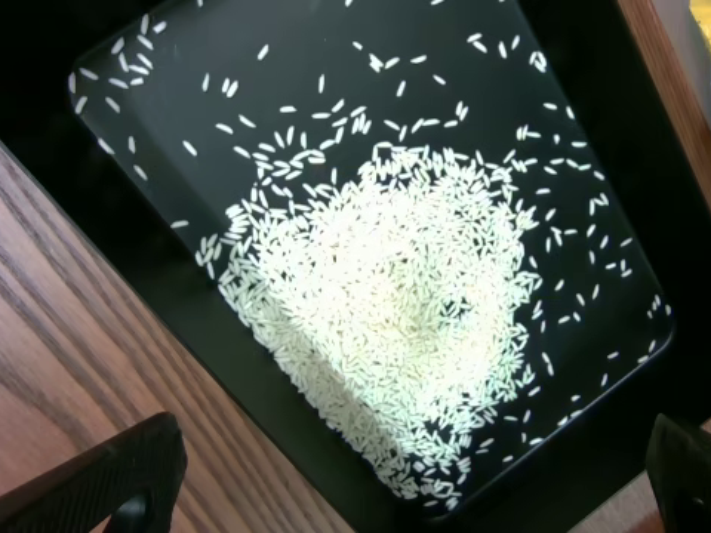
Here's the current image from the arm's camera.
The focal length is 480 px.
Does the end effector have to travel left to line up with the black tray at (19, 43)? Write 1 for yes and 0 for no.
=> 1
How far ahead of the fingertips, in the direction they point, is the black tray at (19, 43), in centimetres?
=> 8.7 centimetres.
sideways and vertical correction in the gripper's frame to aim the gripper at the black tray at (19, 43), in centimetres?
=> 12.0 centimetres to the left, 7.0 centimetres up.
